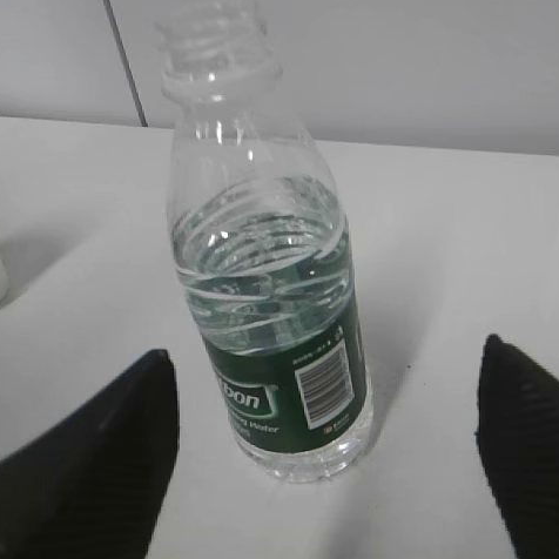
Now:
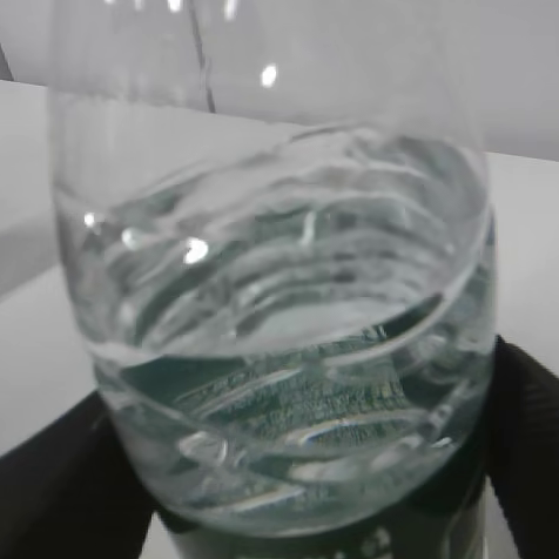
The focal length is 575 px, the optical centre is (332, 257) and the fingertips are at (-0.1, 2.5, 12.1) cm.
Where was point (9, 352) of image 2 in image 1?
[63, 313]
